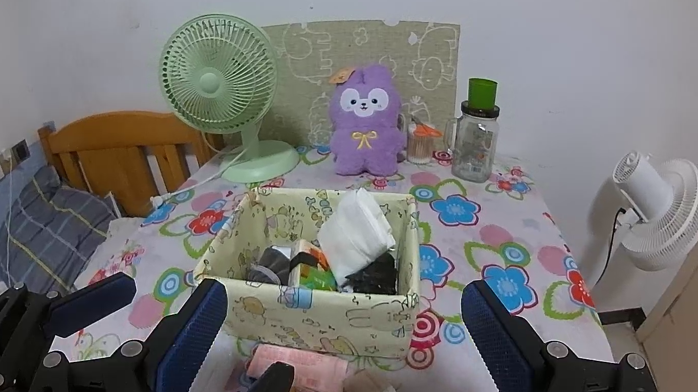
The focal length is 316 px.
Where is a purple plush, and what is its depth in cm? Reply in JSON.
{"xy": [366, 122], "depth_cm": 56.5}
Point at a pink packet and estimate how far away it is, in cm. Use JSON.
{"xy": [303, 365], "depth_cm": 26.8}
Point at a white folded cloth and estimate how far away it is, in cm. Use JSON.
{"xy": [357, 234], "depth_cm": 31.8}
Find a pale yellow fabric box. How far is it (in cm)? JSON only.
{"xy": [325, 319], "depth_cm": 24.6}
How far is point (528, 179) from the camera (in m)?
0.559
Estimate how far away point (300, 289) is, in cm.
23.6
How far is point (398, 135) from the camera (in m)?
0.583
